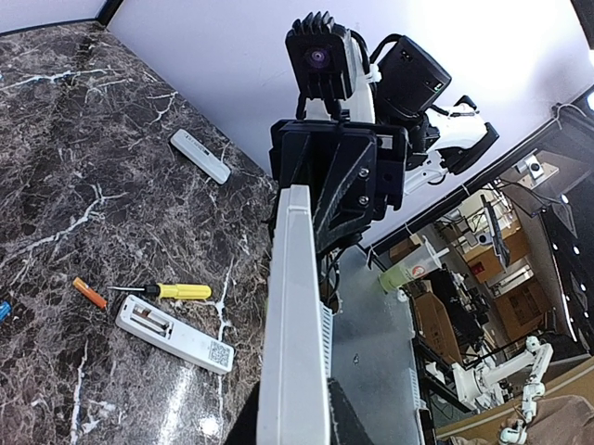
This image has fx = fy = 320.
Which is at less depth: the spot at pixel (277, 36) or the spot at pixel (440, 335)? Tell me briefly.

Going with the spot at pixel (277, 36).

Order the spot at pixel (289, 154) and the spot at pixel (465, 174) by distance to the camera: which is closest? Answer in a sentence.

That would be the spot at pixel (289, 154).

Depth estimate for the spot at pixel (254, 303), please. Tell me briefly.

0.484 m from the camera.

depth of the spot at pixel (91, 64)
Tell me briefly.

Approximately 0.479 m.

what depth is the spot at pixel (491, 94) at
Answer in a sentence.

It's 0.636 m away.

